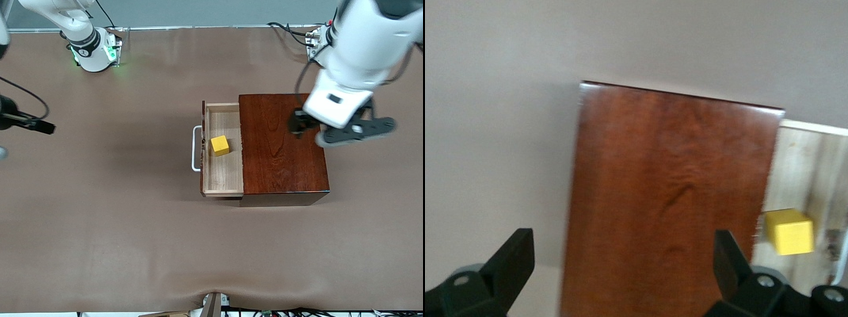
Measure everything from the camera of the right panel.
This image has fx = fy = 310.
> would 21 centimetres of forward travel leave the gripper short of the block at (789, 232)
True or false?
true
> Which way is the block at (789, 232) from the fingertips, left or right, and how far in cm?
22.6 centimetres to the right
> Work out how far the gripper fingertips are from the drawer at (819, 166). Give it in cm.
42.4 centimetres
